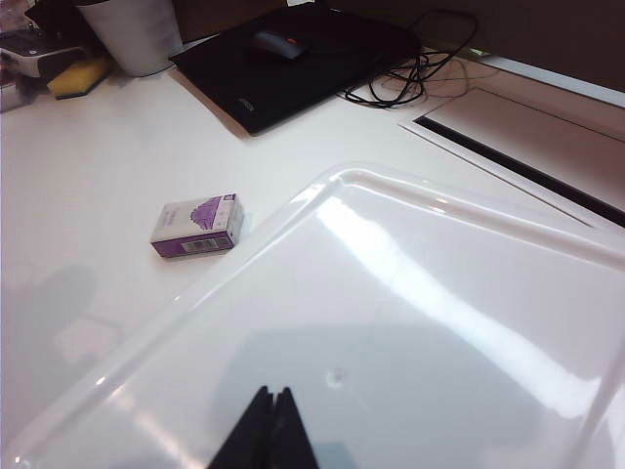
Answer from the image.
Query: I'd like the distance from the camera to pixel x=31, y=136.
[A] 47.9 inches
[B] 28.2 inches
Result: [B]
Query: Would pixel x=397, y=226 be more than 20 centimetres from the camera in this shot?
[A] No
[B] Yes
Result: [B]
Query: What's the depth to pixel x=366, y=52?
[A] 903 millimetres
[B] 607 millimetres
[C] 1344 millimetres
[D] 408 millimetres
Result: [B]
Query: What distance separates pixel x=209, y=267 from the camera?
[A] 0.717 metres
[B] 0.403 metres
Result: [B]
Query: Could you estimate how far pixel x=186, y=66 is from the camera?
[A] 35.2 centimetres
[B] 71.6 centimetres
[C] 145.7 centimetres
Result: [B]
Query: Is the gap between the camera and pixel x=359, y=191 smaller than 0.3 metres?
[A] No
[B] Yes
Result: [A]
